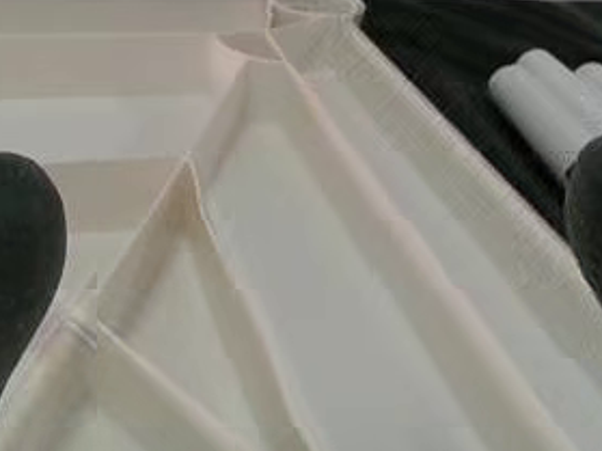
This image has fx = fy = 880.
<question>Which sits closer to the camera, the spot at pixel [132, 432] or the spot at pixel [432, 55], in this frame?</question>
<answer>the spot at pixel [132, 432]</answer>
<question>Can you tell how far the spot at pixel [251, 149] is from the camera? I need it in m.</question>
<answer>0.379 meters</answer>
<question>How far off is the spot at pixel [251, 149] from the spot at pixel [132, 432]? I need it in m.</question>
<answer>0.167 meters</answer>
